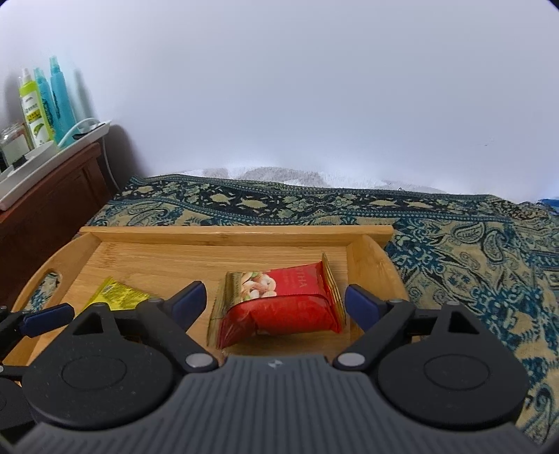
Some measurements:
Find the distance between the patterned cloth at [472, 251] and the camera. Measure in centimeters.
Its depth is about 21.7 centimeters.
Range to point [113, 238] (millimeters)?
Estimated at 273 millimeters.
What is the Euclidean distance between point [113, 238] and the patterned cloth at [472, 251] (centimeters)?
About 40.8 centimeters, straight-line.
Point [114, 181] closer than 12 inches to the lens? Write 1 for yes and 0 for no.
0
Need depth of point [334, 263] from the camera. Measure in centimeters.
Somewhere near 21.6 centimeters.
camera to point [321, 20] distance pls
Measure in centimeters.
It's 26.7 centimeters away.
